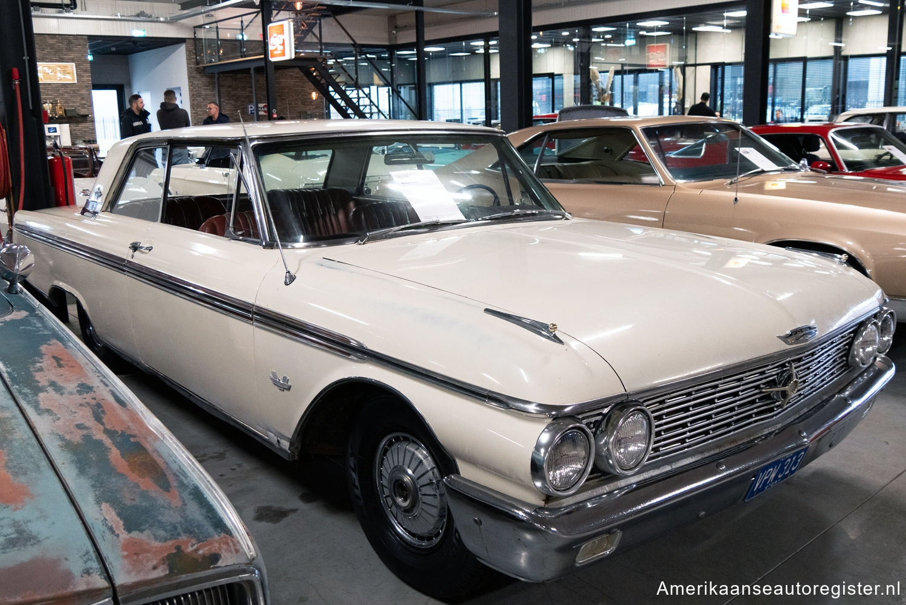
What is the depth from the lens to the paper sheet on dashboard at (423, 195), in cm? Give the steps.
Edges: (390, 172), (465, 218)
Real span parallel to the image plane ~ 37.0 cm
Apparent span = sqrt((465 - 390)**2 + (218 - 172)**2) = 88 px
Focal length ~ 780 px
Depth = focal length * real span / apparent span = 780 * 37.0 / 88 = 328.0 cm
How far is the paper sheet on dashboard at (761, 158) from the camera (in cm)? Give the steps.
Edges: (741, 147), (772, 169)
Real span parallel to the image plane ~ 28.3 cm
Apparent span = sqrt((772 - 741)**2 + (169 - 147)**2) = 38 px
Depth = focal length * real span / apparent span = 780 * 28.3 / 38 = 580.9 cm
